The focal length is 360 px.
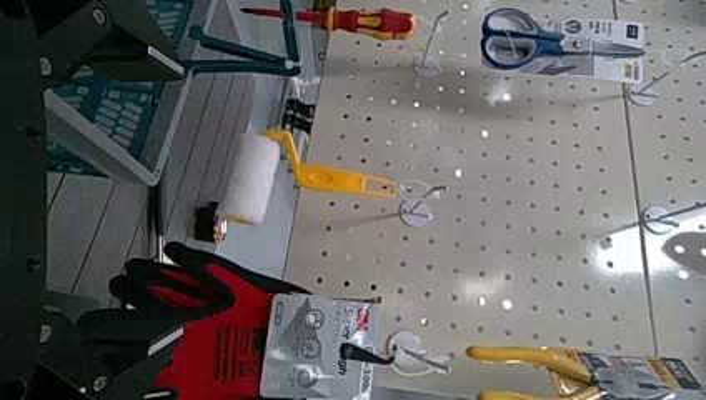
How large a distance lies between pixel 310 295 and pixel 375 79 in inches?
12.01

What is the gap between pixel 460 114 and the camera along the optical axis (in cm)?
45.4

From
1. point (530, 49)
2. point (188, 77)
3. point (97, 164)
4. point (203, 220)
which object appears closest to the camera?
point (97, 164)

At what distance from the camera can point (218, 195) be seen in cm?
87.1

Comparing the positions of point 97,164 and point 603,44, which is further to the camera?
point 603,44

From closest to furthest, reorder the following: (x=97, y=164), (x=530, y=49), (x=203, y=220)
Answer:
(x=97, y=164)
(x=530, y=49)
(x=203, y=220)

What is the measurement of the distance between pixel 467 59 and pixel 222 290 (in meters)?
0.42

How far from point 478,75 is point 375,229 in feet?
0.83

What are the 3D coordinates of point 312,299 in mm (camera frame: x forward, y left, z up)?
(283, 33, -76)

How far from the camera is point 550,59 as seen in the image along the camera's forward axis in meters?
0.39

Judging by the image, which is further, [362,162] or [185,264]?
[362,162]

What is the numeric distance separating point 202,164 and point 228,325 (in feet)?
1.84

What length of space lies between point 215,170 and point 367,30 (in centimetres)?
55.5

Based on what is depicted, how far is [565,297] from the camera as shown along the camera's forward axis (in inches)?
15.19

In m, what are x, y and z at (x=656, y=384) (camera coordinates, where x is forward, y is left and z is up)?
(0.286, -0.242, -0.146)

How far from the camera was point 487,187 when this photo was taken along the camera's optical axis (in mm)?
423

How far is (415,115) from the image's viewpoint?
0.45 metres

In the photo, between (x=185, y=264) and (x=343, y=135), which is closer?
(x=185, y=264)

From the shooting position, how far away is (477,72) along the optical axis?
0.47m

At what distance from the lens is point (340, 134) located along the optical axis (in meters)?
0.44

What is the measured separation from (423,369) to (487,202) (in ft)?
0.64

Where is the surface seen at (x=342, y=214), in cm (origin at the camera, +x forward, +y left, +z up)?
(40.9, 1.4, -1.3)

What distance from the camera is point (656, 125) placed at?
45.5cm
